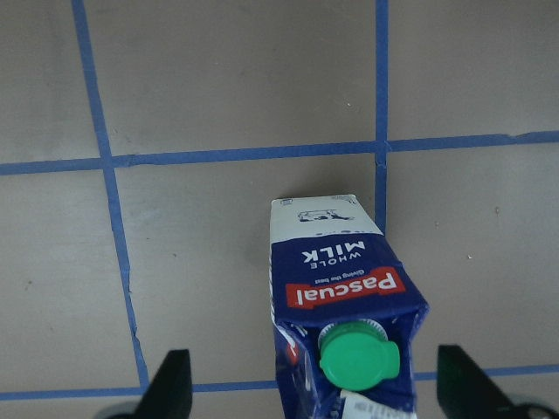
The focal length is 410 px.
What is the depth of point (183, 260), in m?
0.380
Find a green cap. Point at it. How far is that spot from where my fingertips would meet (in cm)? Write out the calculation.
Where the fingertips would meet: pixel (311, 355), depth ~ 16.0 cm
Green cap: pixel (358, 355), depth ~ 18.3 cm
Forward = object depth - fingertip depth = 18.3 - 16.0 = 2.3 cm
Right of the fingertips ~ 2.3 cm
Down from the fingertips ~ 0.8 cm
Total distance = sqrt(forward**2 + right**2 + down**2) = sqrt(2.3**2 + 2.3**2 + 0.8**2) = 3.3 cm
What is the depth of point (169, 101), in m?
0.338
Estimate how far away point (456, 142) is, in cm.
34.8
